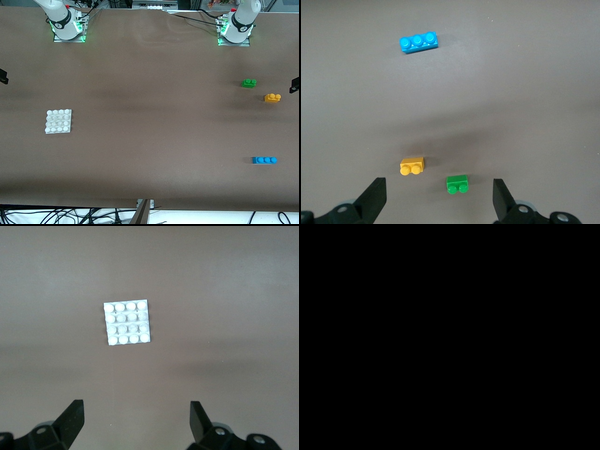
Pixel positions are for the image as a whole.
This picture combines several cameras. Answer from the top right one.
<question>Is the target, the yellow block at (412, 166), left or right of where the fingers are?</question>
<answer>Left, I think.</answer>
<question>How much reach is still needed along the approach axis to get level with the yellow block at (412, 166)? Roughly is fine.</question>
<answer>I'd say 0.34 m.</answer>
